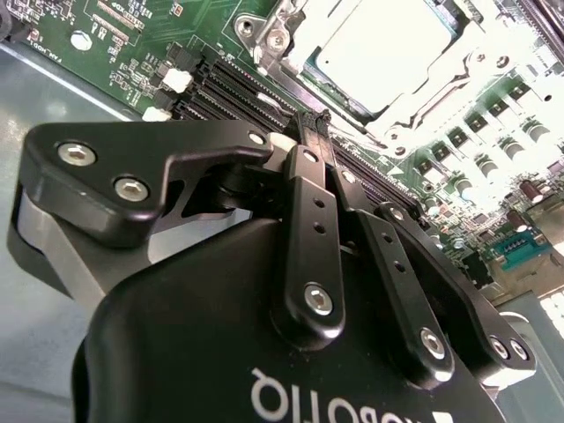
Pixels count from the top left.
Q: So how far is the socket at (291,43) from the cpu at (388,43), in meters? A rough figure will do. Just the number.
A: 0.04
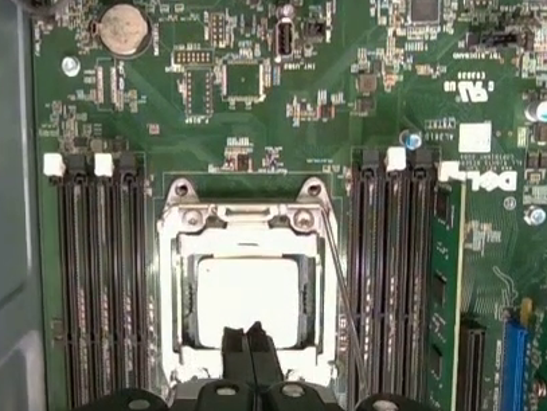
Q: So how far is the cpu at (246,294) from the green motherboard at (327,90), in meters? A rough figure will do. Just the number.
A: 0.09
